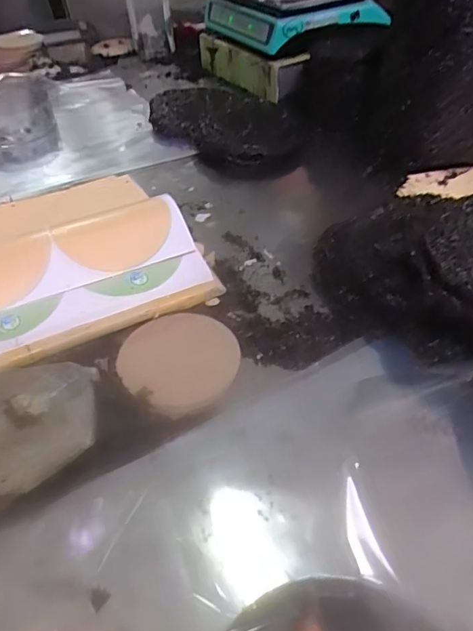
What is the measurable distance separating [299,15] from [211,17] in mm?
243

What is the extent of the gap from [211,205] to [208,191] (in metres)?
0.05

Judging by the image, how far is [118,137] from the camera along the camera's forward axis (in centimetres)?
100.9

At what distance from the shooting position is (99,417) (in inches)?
18.83

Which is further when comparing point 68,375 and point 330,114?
point 330,114

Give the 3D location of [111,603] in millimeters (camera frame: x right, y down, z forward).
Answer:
(-97, 224, 371)

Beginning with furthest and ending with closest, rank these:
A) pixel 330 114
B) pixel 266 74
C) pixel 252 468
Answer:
pixel 266 74, pixel 330 114, pixel 252 468

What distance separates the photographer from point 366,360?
21.33 inches

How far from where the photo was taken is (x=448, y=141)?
30.64 inches

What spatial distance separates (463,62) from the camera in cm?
71.1

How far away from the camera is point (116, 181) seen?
828 millimetres

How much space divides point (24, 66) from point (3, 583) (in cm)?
131.9

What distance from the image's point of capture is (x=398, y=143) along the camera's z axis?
0.81 m

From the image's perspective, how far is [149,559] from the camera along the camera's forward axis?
15.63 inches

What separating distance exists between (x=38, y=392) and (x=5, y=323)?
0.11 m

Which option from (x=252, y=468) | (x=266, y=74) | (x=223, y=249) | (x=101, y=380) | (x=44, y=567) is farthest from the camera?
(x=266, y=74)

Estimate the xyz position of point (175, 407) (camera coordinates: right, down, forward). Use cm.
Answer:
(-6.4, 9.7, 50.8)

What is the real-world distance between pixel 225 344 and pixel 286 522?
0.21 m

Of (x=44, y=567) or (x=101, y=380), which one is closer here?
(x=44, y=567)

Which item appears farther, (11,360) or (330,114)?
(330,114)

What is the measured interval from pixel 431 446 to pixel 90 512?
326 mm

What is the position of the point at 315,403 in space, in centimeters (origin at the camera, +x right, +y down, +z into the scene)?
(8.3, 9.2, 50.8)

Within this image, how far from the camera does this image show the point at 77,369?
519mm
